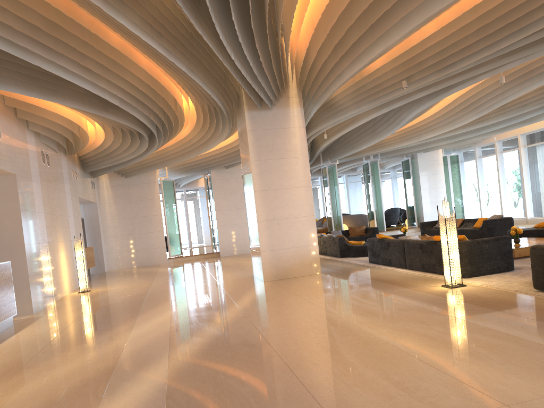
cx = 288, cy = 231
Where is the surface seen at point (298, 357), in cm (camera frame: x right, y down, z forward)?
(9, 113, 422)

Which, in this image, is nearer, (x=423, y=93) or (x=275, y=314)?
(x=275, y=314)

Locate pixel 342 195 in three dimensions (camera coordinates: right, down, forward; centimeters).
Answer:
(329, -214, 2839)

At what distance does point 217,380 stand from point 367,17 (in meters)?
5.03

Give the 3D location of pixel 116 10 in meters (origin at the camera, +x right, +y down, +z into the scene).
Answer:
(-1.80, -2.30, 4.91)

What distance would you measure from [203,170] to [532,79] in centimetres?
1249

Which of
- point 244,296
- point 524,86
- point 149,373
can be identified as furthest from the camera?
point 524,86

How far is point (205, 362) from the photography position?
14.4ft

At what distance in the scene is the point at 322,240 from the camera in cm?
1421

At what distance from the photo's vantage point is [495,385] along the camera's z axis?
310cm

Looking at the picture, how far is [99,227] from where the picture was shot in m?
17.7

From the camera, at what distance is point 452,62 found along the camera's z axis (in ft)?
27.1

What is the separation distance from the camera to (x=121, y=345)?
5462 mm

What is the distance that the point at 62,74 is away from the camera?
644 cm

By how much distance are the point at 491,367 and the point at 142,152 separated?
1153cm

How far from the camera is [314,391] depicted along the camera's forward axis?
3.35m

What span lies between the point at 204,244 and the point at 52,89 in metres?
19.3

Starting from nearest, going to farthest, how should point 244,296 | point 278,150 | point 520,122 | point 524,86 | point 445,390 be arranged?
1. point 445,390
2. point 244,296
3. point 278,150
4. point 524,86
5. point 520,122

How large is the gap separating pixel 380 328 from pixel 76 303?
703cm

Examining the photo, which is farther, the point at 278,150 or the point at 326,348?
the point at 278,150

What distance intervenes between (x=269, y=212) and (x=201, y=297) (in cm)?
232

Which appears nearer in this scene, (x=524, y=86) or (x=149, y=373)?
(x=149, y=373)

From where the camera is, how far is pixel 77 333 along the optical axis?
642cm
